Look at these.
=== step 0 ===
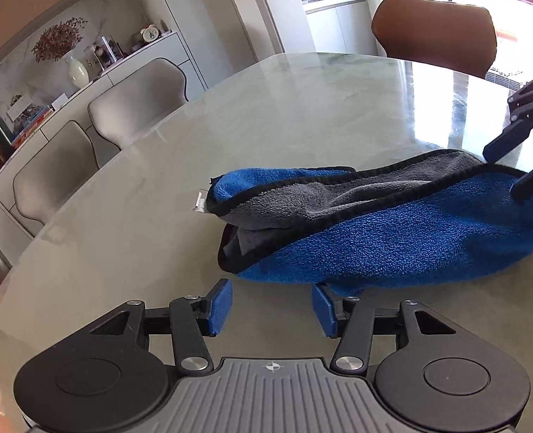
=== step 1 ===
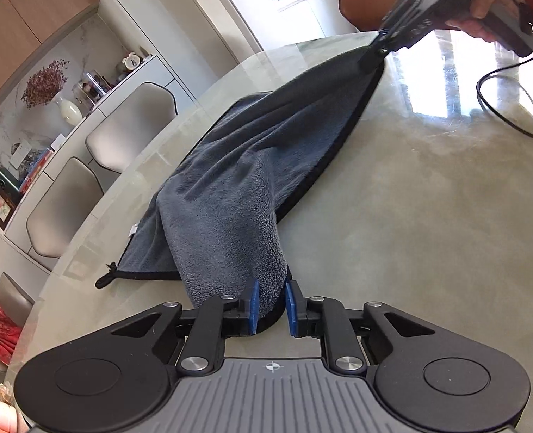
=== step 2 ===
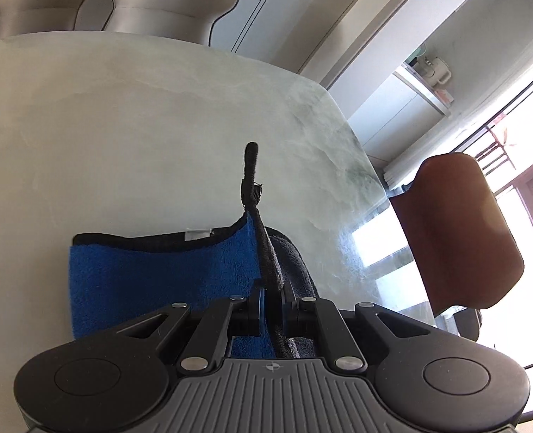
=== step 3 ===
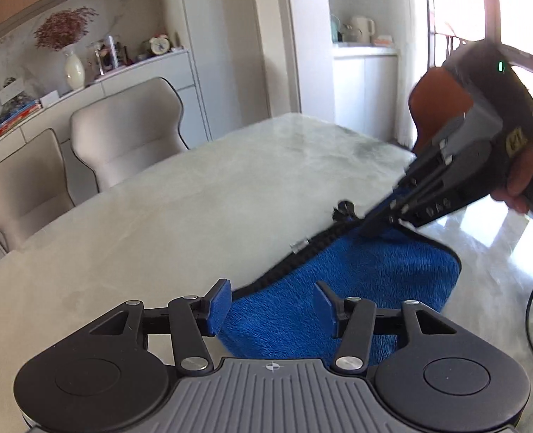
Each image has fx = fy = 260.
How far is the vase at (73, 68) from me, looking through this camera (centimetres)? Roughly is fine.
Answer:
82
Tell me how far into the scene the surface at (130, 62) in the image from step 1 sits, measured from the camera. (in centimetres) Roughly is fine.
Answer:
111
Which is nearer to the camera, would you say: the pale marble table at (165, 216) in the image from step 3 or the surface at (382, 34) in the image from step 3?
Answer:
pale marble table at (165, 216) in the image from step 3
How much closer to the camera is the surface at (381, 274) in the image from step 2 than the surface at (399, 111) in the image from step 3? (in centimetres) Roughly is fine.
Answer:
154
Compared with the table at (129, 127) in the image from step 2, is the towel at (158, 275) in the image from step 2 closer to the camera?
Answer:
Yes.
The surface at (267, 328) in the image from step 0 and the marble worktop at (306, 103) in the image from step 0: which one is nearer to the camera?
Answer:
surface at (267, 328) in the image from step 0
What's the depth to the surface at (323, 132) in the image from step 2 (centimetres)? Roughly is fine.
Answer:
39
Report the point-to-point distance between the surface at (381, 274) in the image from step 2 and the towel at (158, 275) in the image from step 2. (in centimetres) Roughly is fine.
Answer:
25
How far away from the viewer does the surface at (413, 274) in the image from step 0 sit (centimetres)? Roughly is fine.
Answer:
14
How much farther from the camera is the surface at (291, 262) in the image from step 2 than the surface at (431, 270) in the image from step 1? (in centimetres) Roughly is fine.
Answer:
9
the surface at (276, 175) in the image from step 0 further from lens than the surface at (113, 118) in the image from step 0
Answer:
No.
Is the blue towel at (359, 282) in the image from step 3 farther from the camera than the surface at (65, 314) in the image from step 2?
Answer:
Yes.
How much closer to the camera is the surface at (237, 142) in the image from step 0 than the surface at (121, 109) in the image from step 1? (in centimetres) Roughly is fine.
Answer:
62
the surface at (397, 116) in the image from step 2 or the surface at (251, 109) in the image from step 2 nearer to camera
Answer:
surface at (251, 109) in the image from step 2
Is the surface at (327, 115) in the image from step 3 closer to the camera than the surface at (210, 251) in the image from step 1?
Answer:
No.
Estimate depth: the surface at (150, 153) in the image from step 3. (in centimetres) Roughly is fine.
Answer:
94
